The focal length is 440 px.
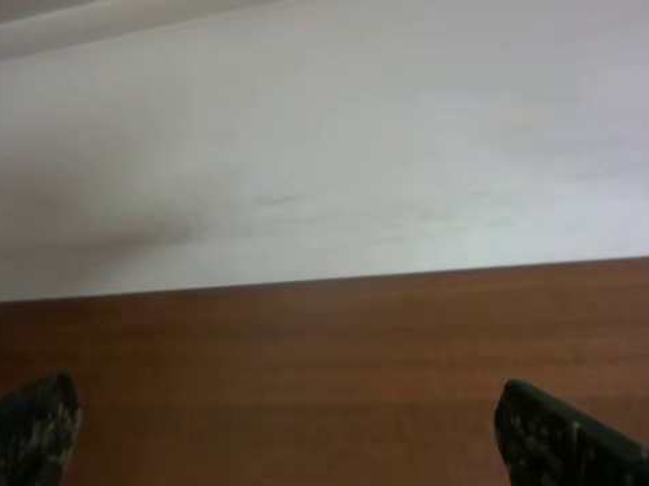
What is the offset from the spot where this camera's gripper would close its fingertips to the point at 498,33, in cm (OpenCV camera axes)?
(11.5, -16.4, 18.3)

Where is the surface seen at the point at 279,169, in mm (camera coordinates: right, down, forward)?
(-40, -65, 384)

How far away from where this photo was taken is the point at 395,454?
1.463ft

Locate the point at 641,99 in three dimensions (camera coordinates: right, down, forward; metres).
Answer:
(0.224, -0.102, 0.324)

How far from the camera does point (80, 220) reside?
0.451 m

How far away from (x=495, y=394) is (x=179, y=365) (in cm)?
36.4

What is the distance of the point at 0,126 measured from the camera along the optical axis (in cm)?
33.8

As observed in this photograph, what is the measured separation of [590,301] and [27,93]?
57.1 centimetres

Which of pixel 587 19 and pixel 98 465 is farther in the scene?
pixel 98 465

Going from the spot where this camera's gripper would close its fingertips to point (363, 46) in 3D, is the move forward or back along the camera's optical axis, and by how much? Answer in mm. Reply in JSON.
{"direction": "forward", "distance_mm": 189}

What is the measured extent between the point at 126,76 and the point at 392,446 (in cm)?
41.5

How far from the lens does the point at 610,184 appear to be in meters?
0.404

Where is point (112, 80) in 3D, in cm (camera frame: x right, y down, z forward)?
(-15.1, -11.6, 30.2)

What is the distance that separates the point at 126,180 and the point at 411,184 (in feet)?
0.860

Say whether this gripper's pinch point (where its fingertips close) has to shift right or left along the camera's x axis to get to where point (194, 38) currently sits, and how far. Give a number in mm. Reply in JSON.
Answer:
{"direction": "left", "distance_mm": 77}

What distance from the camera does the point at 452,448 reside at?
441 millimetres

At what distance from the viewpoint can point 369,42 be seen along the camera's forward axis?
28.2cm

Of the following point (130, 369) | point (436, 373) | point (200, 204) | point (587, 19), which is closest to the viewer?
point (587, 19)

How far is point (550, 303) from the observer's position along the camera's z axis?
1.647 feet

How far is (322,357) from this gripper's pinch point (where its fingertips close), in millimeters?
428

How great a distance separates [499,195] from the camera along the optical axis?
416 millimetres

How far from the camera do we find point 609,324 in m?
0.480

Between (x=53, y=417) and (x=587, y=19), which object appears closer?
(x=53, y=417)

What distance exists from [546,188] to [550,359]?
18.6 cm

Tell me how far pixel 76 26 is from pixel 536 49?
297 mm

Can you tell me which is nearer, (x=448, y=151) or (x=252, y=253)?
(x=448, y=151)

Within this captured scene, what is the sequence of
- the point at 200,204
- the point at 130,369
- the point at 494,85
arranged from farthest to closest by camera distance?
the point at 130,369, the point at 200,204, the point at 494,85
